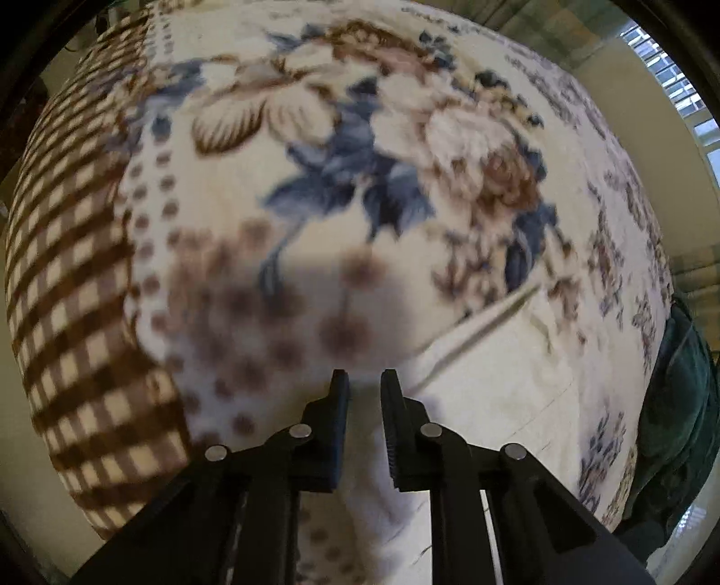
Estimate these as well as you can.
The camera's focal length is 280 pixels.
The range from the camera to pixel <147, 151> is eleven centimetres.
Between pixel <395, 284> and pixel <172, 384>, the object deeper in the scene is pixel <395, 284>.
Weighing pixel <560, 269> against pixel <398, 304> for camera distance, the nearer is pixel <398, 304>.
